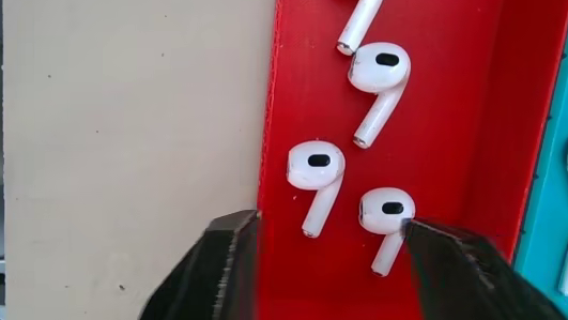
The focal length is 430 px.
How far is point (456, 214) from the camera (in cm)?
14.5
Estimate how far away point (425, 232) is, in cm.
10.0
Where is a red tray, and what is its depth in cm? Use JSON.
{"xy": [477, 15], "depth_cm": 13.2}
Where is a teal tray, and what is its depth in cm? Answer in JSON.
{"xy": [554, 221], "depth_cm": 14.9}
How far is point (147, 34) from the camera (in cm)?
12.6
